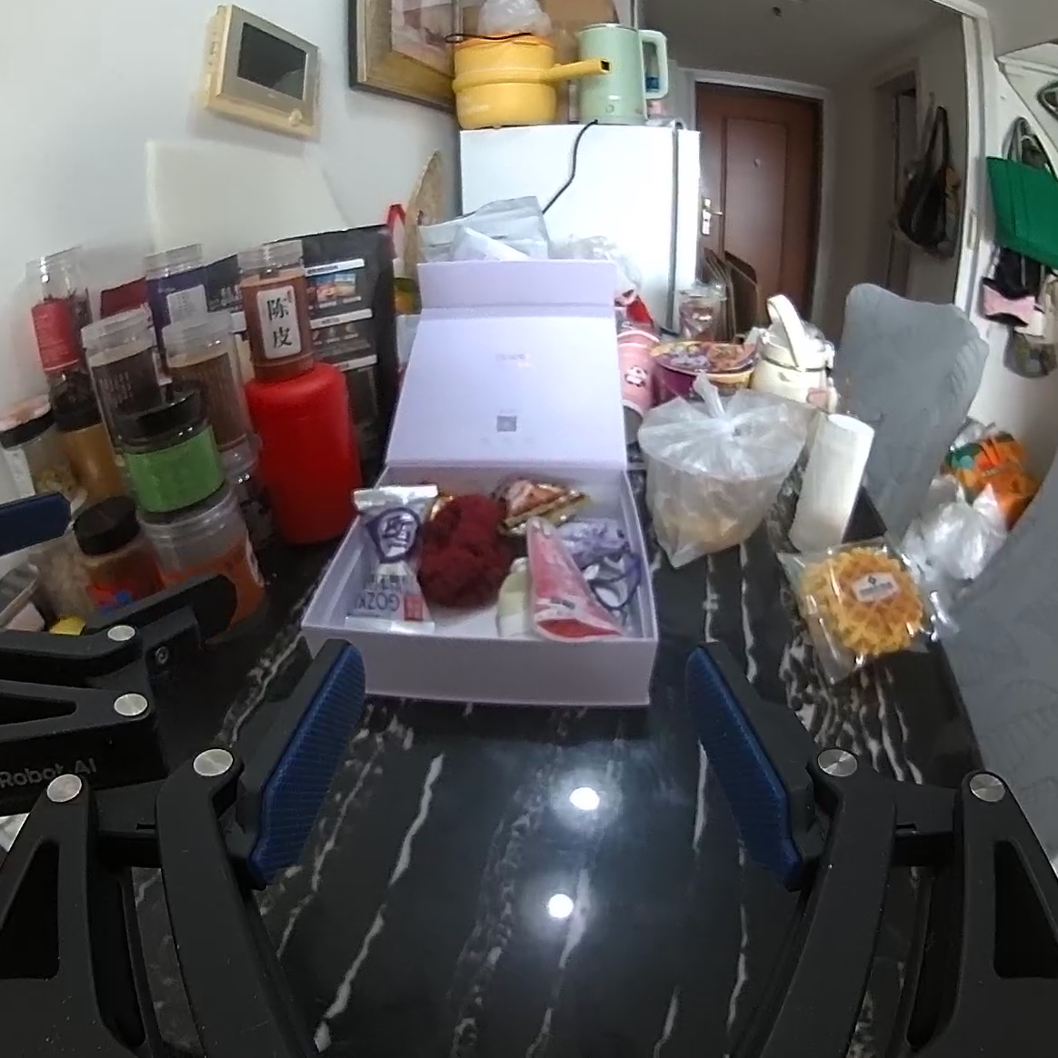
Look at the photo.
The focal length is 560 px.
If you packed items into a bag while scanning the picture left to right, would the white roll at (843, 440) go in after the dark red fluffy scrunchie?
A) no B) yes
B
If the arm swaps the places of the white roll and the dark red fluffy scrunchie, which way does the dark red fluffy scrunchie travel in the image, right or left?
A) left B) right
B
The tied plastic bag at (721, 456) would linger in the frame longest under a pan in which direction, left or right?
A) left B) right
B
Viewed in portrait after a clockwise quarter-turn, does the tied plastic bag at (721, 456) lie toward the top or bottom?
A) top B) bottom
B
